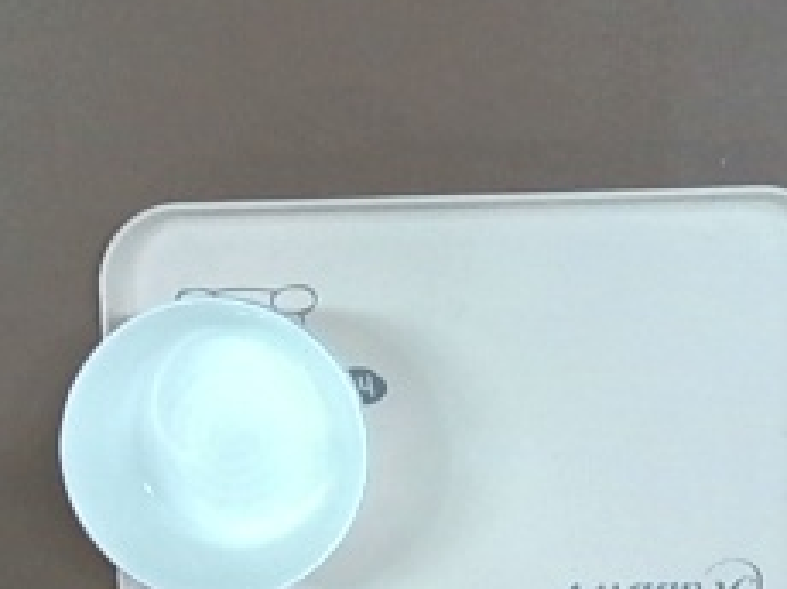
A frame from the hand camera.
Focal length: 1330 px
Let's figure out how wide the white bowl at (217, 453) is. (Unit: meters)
Around 0.122 m, I'd say.
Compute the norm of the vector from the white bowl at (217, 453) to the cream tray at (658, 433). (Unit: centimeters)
It's about 18.4 cm.
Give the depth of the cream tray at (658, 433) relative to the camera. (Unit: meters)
Depth: 0.556 m.
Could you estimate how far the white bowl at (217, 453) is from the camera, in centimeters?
Roughly 55.1 cm from the viewpoint.
